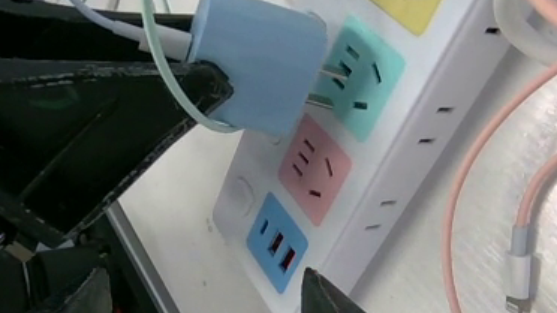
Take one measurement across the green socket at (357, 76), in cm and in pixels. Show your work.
Physical size ~ 3.3 cm
Endpoints: (337, 118), (378, 36)
Size in the image = sqrt((378 - 337)**2 + (118 - 36)**2) = 92 px
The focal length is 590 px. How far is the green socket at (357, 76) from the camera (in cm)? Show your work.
Distance = focal length * physical size / size in the image = 590 * 3.3 / 92 = 21.2 cm
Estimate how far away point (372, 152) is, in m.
0.21
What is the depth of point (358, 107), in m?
0.21
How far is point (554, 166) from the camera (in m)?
0.18
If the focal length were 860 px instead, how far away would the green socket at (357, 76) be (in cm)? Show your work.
Distance = focal length * physical size / size in the image = 860 * 3.3 / 92 = 30.8 cm
